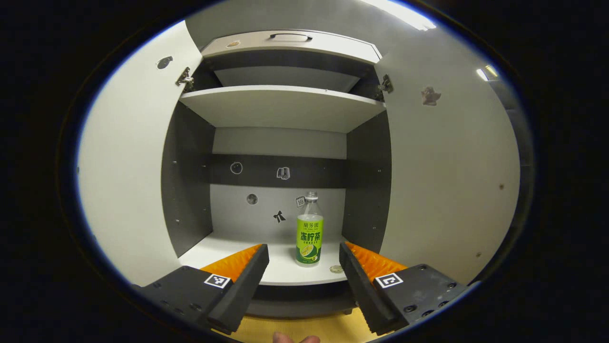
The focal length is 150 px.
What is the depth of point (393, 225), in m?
0.253
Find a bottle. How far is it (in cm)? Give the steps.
Pixel: (309, 233)
Edge pixels: (296, 228), (323, 228)
Apparent span = 323 − 296 = 27 px
Physical span ≈ 6.0 cm
Depth = focal length × physical span ÷ apparent span = 150 × 6.0 ÷ 27 = 33.3 cm
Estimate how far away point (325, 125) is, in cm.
47.7
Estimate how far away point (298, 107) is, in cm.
35.7
